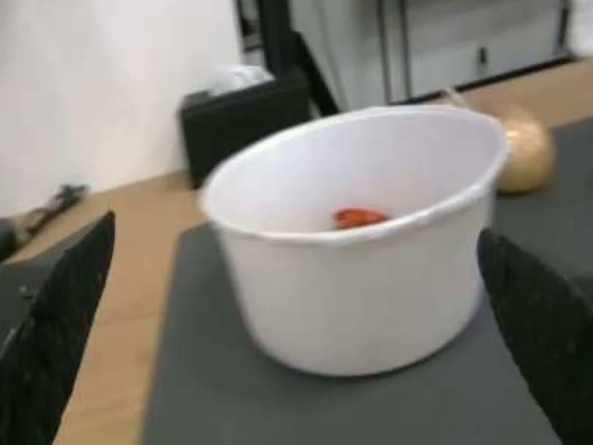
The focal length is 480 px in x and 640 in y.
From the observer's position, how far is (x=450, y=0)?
310.1 cm

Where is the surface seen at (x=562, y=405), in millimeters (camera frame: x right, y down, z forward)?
(53, 27, 98)

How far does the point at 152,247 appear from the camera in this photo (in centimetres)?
57.5

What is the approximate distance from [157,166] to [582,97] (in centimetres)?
66.8

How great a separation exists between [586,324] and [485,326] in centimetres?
26.8

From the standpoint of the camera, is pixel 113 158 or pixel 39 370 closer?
pixel 39 370

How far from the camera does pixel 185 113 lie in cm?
69.0

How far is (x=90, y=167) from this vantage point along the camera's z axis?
0.816 m

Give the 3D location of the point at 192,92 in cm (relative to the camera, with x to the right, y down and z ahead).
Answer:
(-18.0, -16.9, 80.7)

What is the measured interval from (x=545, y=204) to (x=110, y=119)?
26.03 inches

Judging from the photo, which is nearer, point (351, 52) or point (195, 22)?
point (195, 22)

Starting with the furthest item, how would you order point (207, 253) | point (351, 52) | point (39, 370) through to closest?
point (351, 52)
point (207, 253)
point (39, 370)

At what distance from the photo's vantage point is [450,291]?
1.011 ft

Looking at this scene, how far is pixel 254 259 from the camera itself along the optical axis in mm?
304

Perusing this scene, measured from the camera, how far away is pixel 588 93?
72.0cm

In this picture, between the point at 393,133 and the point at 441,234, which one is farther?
the point at 393,133

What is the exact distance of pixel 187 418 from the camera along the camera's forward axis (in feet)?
1.053

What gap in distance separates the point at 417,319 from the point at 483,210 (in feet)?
0.214

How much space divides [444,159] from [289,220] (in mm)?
143

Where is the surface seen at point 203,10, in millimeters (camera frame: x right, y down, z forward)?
(-153, -263, 777)

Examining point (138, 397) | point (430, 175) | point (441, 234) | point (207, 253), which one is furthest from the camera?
point (207, 253)

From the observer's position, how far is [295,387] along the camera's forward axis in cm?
32.7

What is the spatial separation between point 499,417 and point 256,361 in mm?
167
